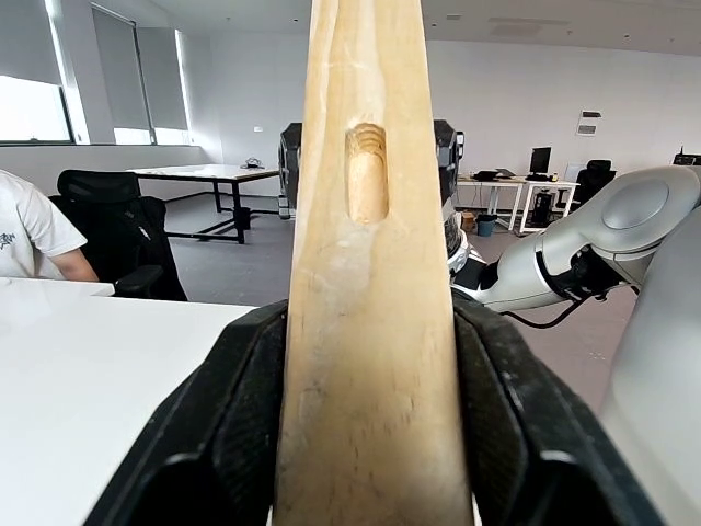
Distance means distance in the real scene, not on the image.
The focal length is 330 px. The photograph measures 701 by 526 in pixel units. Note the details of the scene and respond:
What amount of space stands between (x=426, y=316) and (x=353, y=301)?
0.052 feet

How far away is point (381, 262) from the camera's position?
73mm

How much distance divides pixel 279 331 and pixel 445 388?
3.7cm

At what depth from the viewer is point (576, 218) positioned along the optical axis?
33.5cm

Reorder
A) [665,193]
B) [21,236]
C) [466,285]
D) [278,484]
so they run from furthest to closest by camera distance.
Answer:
1. [21,236]
2. [466,285]
3. [665,193]
4. [278,484]

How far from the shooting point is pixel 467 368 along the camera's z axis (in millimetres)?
68

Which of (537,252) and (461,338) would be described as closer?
(461,338)

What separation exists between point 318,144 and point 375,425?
0.069 metres

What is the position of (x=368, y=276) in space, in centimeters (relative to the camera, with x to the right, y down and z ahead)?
(0.2, -0.2, 7.2)

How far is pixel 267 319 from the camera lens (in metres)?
0.072

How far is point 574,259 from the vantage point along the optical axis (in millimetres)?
334

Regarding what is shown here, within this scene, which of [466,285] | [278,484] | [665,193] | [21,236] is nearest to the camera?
[278,484]

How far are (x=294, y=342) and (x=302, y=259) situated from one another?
0.063ft

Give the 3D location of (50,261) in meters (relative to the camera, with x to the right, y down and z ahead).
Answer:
(-0.851, -0.062, 0.913)

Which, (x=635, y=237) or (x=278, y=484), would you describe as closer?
(x=278, y=484)

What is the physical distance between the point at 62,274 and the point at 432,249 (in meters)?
1.206

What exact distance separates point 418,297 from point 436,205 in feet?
0.080

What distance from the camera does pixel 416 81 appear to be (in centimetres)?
9.3

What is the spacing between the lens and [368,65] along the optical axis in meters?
0.093

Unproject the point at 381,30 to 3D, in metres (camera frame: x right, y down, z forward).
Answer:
(0.007, -0.074, 0.098)

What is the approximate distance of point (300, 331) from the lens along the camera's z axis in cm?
7.1

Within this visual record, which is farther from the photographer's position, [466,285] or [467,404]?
[466,285]

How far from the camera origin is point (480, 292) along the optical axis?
0.388m
